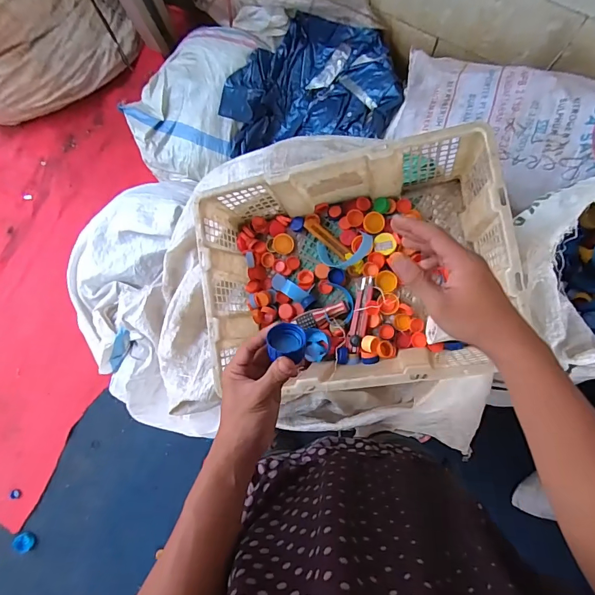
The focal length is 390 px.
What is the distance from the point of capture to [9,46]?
129.7cm

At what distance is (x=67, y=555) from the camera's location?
1429mm

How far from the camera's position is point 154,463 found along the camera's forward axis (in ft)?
4.813

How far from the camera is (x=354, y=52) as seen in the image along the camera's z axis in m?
1.167

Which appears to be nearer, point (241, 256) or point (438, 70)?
point (241, 256)

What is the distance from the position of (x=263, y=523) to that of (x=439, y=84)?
0.983m

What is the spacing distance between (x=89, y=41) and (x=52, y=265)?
855 mm

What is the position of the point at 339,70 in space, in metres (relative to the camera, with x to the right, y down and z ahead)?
(0.133, -0.708, 1.209)

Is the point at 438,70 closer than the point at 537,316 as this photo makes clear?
No

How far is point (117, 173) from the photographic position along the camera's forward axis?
1.694m

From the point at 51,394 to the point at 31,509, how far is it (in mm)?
417

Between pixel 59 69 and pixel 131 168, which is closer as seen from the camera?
pixel 59 69

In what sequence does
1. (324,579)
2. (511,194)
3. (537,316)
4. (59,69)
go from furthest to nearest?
(59,69), (511,194), (537,316), (324,579)

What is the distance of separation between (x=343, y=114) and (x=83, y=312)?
941 mm

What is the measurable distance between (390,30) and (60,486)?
6.162 feet

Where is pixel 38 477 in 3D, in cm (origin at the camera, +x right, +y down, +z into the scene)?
(-95.0, 66.1, 142.2)

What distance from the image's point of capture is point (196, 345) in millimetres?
818

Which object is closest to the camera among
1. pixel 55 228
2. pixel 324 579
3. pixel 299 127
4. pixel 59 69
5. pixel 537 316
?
pixel 324 579

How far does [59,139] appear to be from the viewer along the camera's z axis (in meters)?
1.645

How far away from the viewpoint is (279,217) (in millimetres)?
778

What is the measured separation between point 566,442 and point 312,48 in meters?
1.288

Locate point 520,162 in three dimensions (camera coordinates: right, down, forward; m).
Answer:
(0.489, -0.295, 0.848)

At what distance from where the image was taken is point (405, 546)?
32.4 cm
